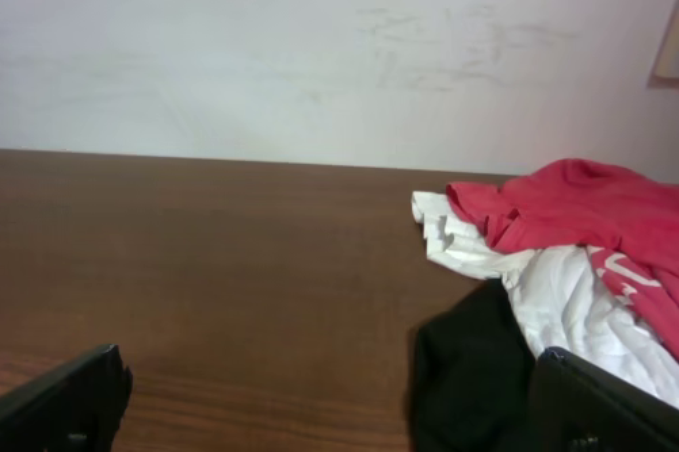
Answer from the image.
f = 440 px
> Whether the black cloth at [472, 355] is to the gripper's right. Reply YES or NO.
YES
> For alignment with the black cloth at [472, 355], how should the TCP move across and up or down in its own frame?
right by 0.095 meters; down by 0.139 meters
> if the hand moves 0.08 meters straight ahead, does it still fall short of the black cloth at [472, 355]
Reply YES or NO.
YES
